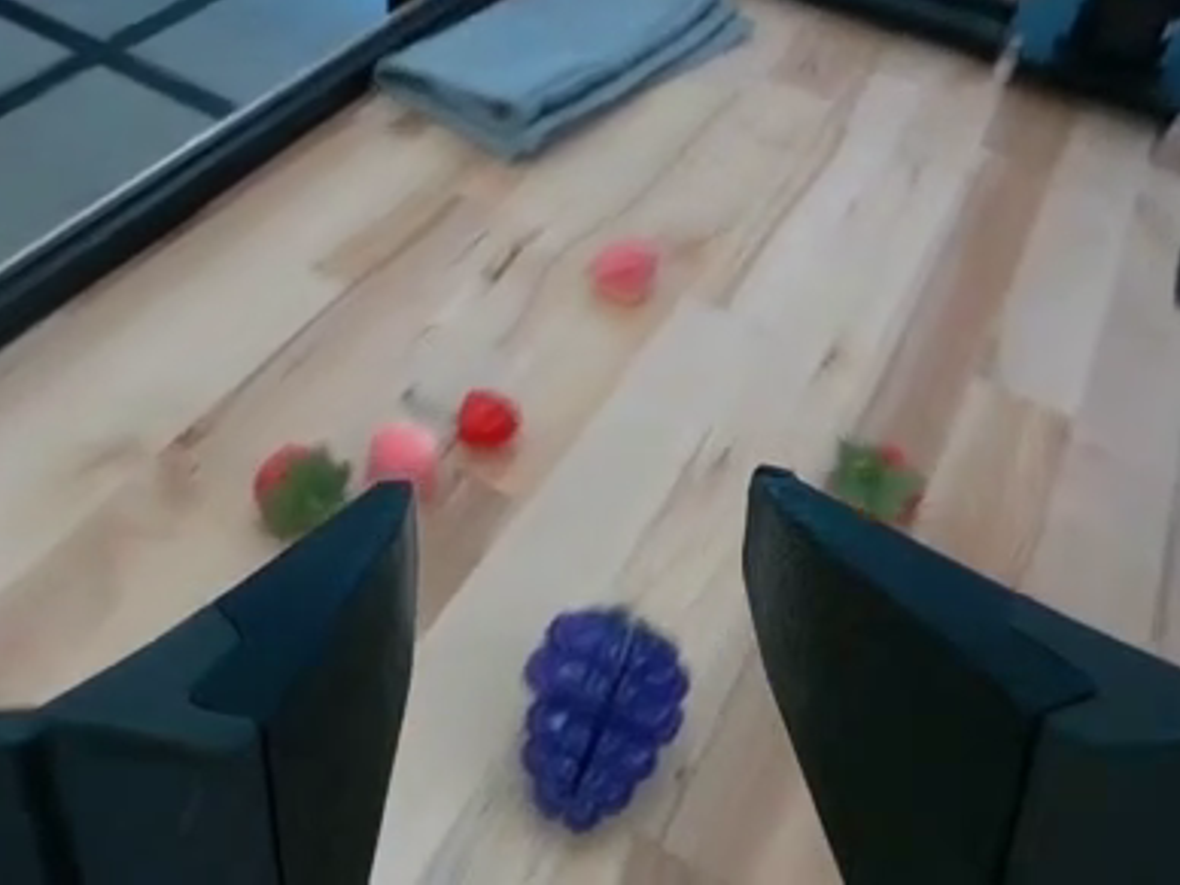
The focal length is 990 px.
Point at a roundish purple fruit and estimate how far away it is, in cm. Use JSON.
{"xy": [606, 673], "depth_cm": 29.0}
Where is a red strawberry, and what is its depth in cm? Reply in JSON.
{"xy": [491, 418], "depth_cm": 39.0}
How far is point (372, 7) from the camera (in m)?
2.38
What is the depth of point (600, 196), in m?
0.52
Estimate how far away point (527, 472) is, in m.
0.39
